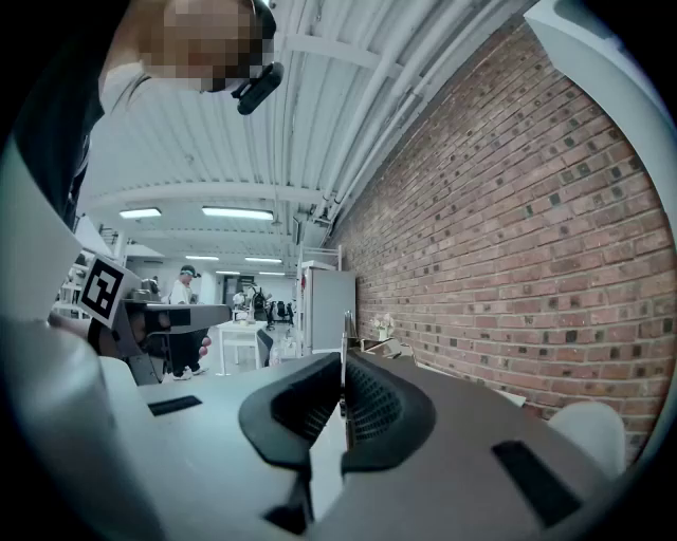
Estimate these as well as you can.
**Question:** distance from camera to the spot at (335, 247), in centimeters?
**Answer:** ~316.8 cm.

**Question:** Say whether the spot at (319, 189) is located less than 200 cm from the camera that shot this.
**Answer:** Nope.

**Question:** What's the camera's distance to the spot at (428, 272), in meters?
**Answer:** ~0.940 m.

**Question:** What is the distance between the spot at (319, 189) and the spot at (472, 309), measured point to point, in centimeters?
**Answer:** ~271.3 cm.

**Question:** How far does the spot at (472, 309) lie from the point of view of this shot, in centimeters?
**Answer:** ~63.6 cm.

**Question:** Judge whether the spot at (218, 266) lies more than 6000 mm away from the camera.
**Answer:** Nope.

